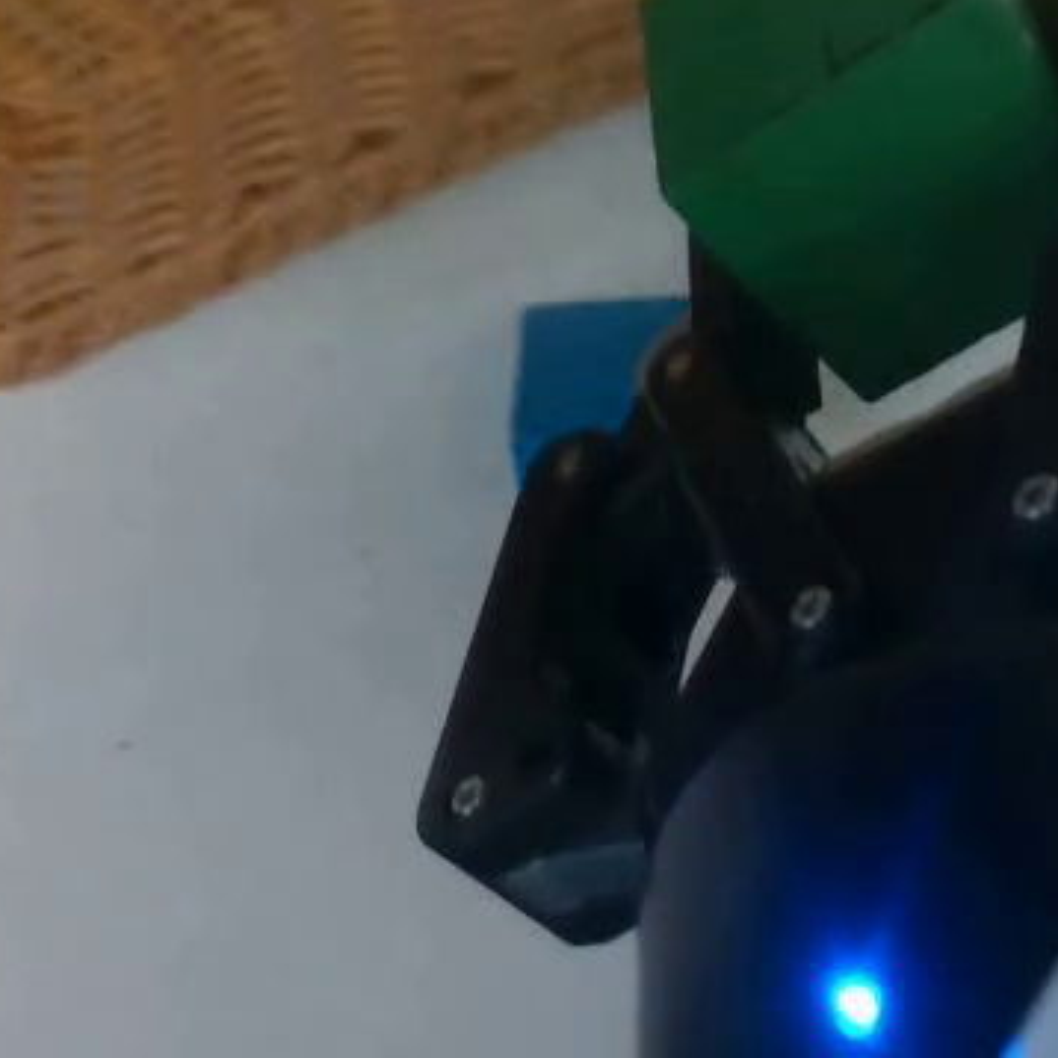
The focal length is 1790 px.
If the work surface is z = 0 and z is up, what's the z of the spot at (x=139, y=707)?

About 0.0cm

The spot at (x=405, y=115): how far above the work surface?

About 5.4cm

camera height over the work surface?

About 35.7cm

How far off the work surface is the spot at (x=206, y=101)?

About 2.8cm

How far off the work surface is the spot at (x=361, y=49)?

About 3.4cm

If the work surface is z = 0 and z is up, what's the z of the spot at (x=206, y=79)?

About 2.4cm

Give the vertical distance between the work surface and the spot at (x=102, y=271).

About 5.2cm

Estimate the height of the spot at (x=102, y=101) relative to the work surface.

About 1.6cm

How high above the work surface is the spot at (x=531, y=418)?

About 4.4cm

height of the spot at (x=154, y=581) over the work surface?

About 0.0cm

